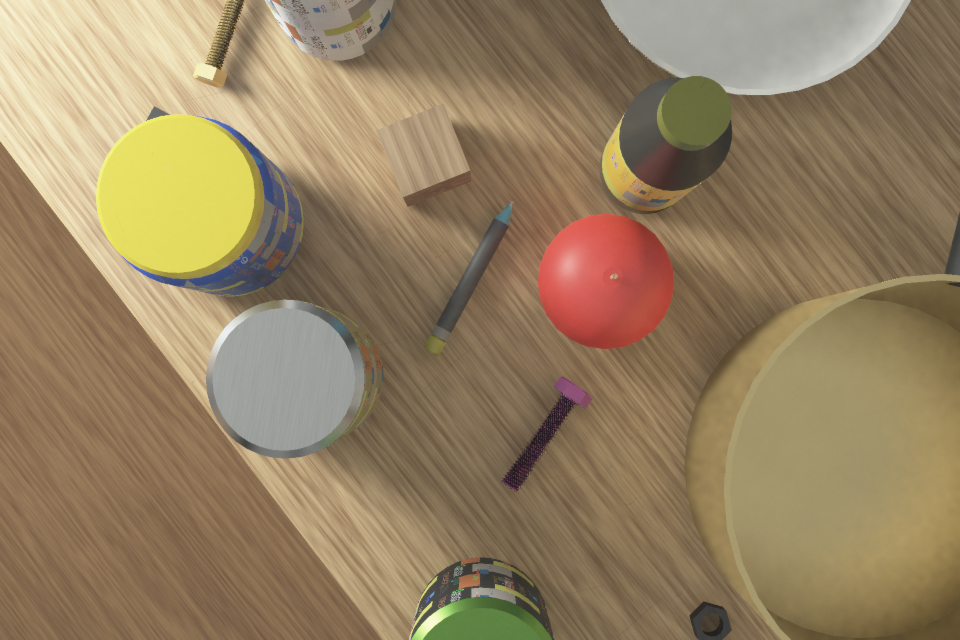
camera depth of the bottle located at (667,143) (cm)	49.9
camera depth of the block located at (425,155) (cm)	59.4
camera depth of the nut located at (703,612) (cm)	61.4
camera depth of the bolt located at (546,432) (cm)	61.4
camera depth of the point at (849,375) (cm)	62.4
